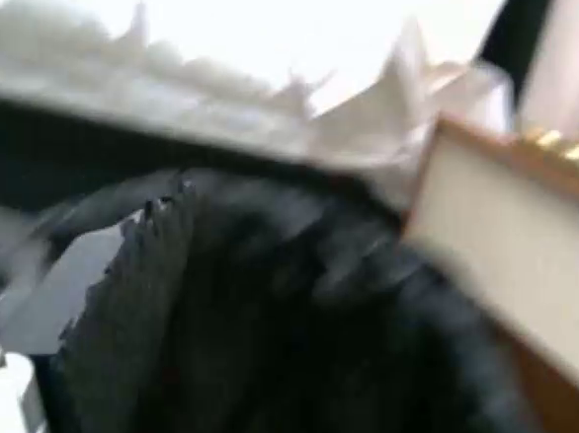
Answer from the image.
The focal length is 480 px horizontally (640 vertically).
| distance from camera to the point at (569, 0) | 94.4 centimeters. |
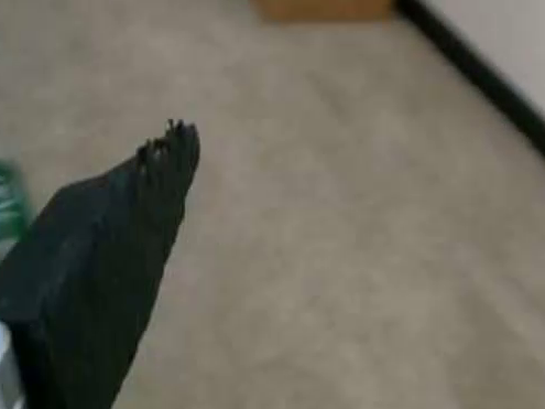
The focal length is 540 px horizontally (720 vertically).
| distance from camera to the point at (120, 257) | 9.7 centimeters. |
